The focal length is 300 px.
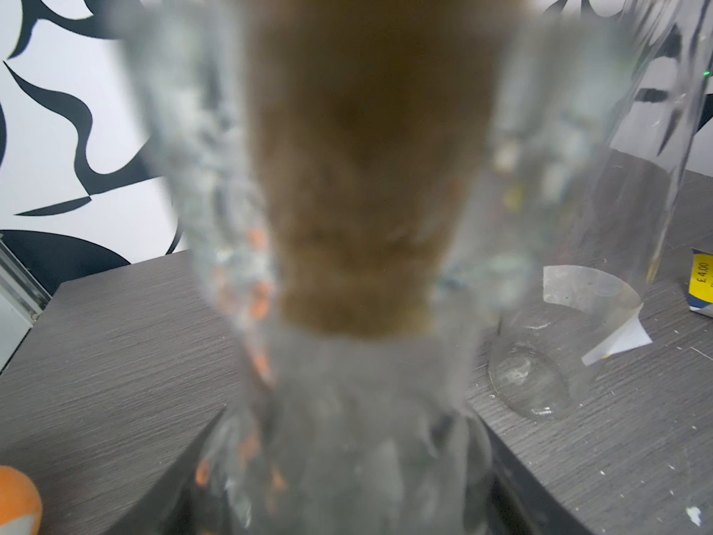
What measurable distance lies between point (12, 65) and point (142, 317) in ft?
1.11

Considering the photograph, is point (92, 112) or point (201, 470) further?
point (92, 112)

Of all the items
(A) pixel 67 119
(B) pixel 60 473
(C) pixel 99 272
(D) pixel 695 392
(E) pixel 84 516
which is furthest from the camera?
(C) pixel 99 272

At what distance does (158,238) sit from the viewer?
51.7 cm

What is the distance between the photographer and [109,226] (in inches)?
18.85

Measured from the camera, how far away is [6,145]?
1.251ft

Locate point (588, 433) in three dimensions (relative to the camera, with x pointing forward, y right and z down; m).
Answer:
(0.262, 0.189, 0.128)

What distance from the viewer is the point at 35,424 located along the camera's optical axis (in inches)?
11.71

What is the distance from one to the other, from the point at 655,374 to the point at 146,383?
51.1cm

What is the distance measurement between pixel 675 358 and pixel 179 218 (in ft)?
2.21

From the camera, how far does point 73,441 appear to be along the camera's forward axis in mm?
283

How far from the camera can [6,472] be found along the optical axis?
20.6 cm

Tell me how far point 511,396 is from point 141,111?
22.81 inches

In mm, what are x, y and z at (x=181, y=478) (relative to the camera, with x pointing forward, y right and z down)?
(66, -39, 44)

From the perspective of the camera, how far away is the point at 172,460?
0.26m

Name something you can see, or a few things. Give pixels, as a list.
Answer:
- curling label (588, 297)

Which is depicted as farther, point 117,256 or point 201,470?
point 117,256

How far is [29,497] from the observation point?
20.8 cm
